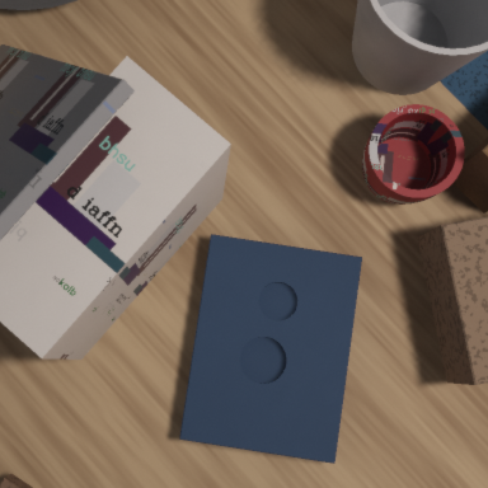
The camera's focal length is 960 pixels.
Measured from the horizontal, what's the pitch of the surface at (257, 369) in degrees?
0

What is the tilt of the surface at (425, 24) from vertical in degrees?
90

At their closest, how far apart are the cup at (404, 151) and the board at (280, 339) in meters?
0.03

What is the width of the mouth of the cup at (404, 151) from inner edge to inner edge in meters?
0.04

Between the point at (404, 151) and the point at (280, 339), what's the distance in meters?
0.13

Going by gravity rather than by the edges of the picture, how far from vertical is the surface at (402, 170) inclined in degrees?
90

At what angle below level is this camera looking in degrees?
82

